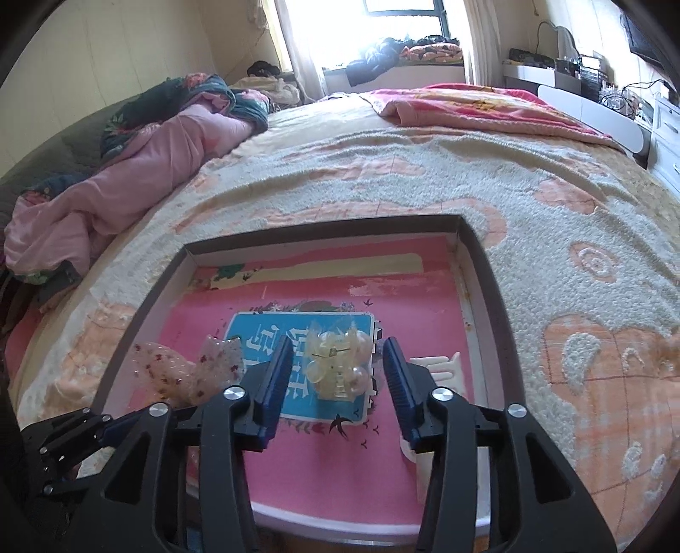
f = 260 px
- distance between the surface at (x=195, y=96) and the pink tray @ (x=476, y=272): 113.5 cm
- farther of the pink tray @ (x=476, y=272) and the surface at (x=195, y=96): The surface at (x=195, y=96)
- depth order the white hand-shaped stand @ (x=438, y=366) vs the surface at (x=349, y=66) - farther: The surface at (x=349, y=66)
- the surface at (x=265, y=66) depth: 180.6 cm
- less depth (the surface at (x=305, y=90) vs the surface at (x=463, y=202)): The surface at (x=463, y=202)
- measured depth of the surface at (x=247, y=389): 8.0 cm
